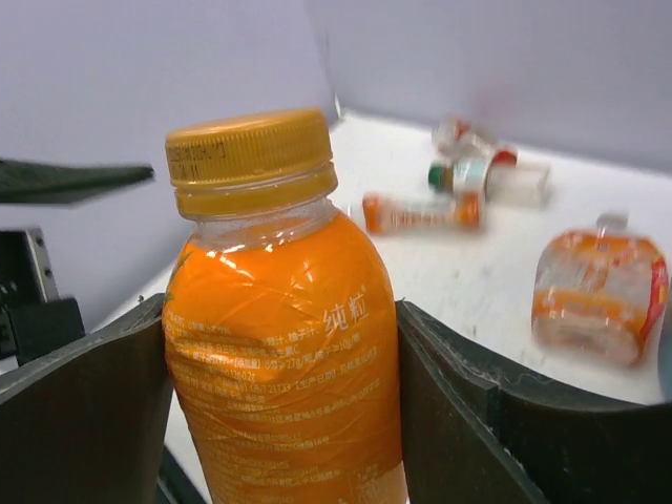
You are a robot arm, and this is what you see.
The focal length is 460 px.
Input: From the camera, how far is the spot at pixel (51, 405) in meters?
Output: around 0.065 meters
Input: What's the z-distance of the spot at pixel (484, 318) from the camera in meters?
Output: around 0.575 meters
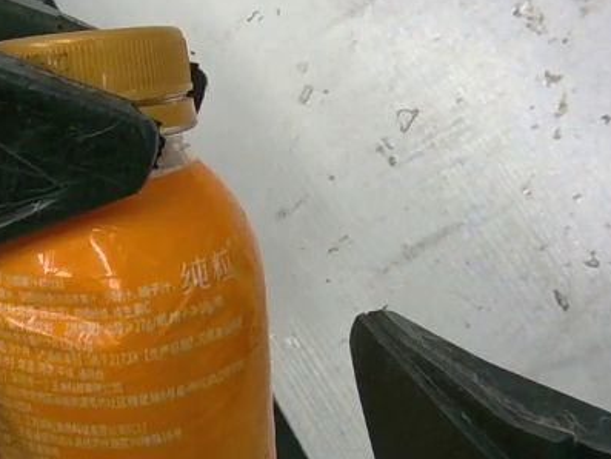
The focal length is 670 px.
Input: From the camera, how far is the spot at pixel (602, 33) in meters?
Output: around 0.369 meters
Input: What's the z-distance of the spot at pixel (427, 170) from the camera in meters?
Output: around 0.382 meters
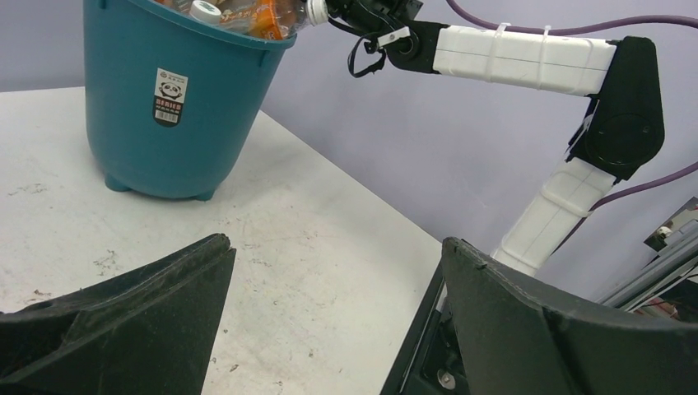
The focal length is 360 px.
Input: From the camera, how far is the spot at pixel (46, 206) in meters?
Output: around 0.427 meters
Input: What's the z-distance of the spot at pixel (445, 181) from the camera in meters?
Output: around 0.790 meters
